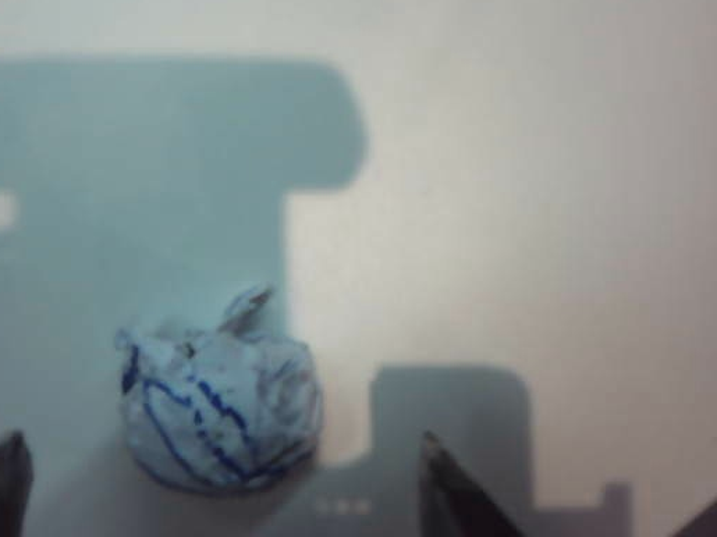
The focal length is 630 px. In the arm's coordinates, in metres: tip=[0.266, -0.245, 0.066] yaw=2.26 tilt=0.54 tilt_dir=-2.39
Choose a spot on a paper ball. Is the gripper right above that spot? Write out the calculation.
Paper ball: at (219, 409)
Going straight down, the gripper lands at: (227, 440)
Offset right in the picture ≈ -0.001 m
Offset up in the picture ≈ 0.005 m
Picture right, in the arm's axes = (cos(yaw), sin(yaw)) = (cos(2.26), sin(2.26)) = (-0.636, 0.772)
Picture up, in the arm's axes = (-sin(yaw), cos(yaw)) = (-0.772, -0.636)
Move = offset right * picture right + offset up * picture up = -0.001 * (-0.636, 0.772) + 0.005 * (-0.772, -0.636) = (-0.003, -0.004) m
Target = tip + move = (0.266, -0.245) + (-0.003, -0.004) = (0.263, -0.249) m
Length of the move = sqrt((-0.003)^2 + (-0.004)^2) = 0.005 m
Lined up (within 0.02 m)? 0.005 < 0.02, so yes
